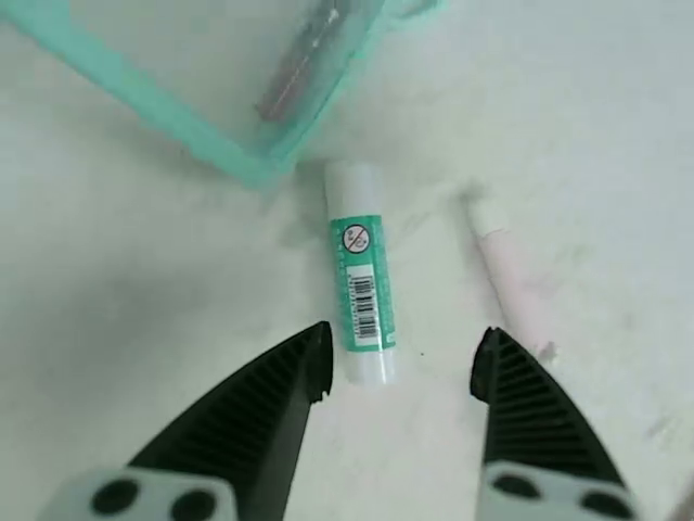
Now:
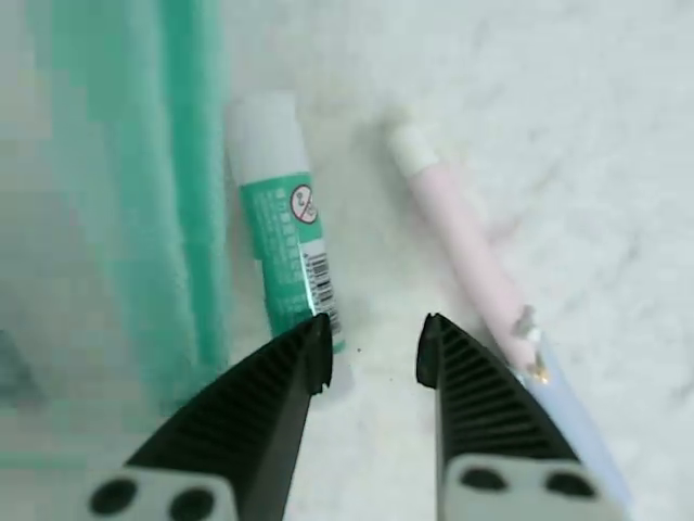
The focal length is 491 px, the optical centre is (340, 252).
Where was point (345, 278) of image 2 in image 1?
[412, 300]
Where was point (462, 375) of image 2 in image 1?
on the gripper
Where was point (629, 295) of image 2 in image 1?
[622, 345]
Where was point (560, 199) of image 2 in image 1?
[581, 264]
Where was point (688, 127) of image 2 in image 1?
[681, 226]
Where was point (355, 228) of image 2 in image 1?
[428, 261]
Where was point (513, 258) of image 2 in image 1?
[541, 303]
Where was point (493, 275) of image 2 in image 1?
[527, 313]
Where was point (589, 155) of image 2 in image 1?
[607, 235]
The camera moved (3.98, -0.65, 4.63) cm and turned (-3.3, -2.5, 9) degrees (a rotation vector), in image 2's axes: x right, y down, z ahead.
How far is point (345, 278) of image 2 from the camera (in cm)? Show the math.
Match in image 1: (412, 300)
Lens distortion: small
Corrected for the turn = (412, 300) rotated by (3.3, 2.5, -9) degrees = (438, 258)
Disparity in x = 438 - 345 = 93 px
Pixels from centre = 438 - 340 = 98 px
Depth = (focal length · move right - pixels from centre · move ahead) / disparity = (491 · 3.98 - 98 · 4.63) / 93 = (1954.18 - 453.74) / 93 = 1500.44 / 93 = 16.1 cm
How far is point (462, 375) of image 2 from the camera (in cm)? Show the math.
Match in image 1: it moves with the camera, so can't triangulate
Depth ≈ 10.5 cm
